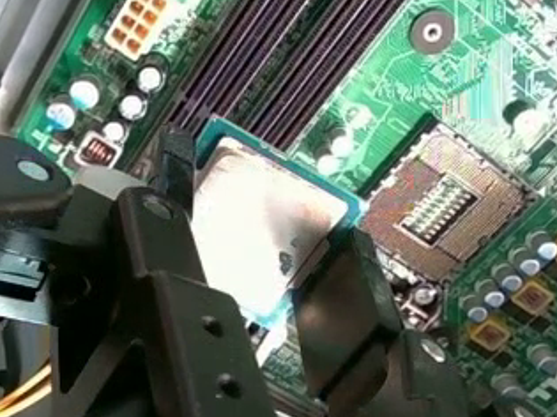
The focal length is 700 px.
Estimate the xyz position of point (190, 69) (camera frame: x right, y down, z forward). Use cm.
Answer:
(-2.4, -3.7, 19.4)

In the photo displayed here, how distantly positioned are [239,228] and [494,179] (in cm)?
9.8

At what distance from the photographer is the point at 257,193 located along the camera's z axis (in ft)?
0.484

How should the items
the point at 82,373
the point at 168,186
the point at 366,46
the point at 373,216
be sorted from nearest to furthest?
the point at 82,373, the point at 168,186, the point at 366,46, the point at 373,216

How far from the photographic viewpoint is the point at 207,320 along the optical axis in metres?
0.089

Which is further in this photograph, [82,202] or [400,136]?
[400,136]

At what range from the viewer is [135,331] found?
9.0 centimetres

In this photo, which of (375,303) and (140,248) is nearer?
(140,248)

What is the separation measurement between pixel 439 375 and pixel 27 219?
72 mm

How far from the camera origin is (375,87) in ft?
0.668

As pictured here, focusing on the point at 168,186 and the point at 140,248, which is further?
the point at 168,186

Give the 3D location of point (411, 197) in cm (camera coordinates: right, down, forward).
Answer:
(4.0, -0.3, 21.8)

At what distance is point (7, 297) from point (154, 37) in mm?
101

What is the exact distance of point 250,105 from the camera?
0.658 feet

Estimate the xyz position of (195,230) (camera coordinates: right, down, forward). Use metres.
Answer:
(-0.018, 0.005, 0.150)

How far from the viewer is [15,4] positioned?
0.203m

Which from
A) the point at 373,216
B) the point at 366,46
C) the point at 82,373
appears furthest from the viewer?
the point at 373,216

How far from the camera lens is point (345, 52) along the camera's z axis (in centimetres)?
19.3

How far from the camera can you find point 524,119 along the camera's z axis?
0.683 ft

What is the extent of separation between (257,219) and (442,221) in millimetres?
91

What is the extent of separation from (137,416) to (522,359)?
0.665 ft

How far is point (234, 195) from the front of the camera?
147 mm

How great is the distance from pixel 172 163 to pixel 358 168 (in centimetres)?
9.2
